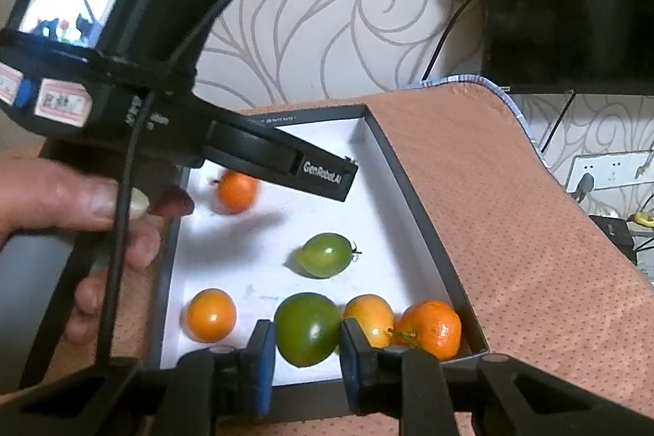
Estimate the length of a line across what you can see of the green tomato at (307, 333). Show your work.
Actual size ≈ 2.4 cm
Endpoints: (307, 293), (307, 366)
Apparent size = 366 - 293 = 73 px
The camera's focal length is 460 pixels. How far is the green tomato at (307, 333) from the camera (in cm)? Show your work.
Depth = focal length × actual size / apparent size = 460 × 2.4 / 73 = 15.1 cm
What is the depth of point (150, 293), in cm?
30.8
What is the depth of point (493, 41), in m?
0.558
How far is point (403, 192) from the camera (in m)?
0.338
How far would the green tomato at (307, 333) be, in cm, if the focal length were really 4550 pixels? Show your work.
Depth = focal length × actual size / apparent size = 4550 × 2.4 / 73 = 149.6 cm
